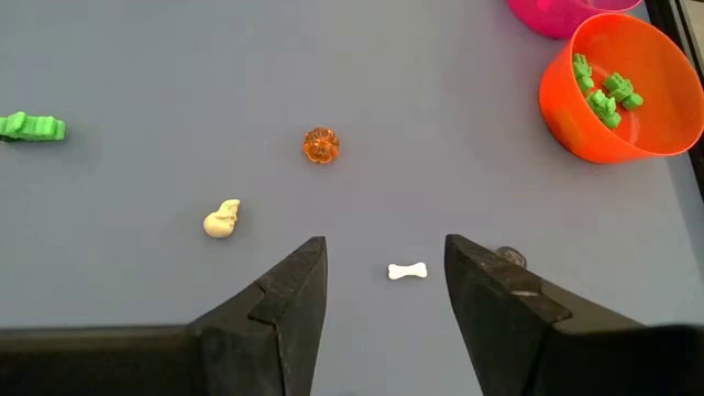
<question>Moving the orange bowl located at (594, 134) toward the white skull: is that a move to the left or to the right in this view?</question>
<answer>Left.</answer>
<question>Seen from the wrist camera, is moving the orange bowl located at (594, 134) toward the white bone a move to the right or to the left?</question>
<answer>Left.</answer>
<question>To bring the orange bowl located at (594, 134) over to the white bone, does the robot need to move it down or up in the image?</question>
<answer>Down.</answer>
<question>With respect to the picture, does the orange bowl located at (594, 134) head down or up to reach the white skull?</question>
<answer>Down.</answer>
